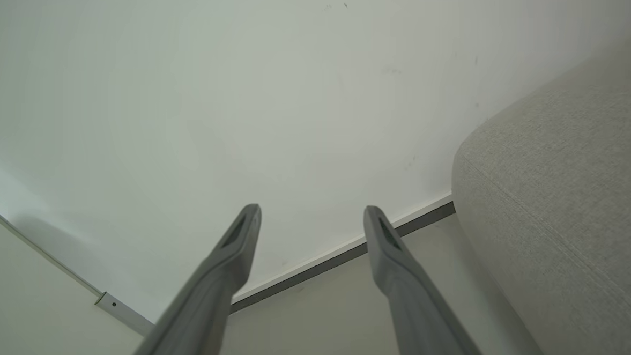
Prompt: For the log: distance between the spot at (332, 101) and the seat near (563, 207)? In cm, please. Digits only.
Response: 47.2

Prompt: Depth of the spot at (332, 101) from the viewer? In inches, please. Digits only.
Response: 24.1

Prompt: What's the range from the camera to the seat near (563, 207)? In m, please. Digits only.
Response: 0.229

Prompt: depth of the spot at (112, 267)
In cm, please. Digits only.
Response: 88.1

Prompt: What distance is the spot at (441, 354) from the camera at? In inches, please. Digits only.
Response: 2.1

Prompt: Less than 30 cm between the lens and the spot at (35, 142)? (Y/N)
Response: N.

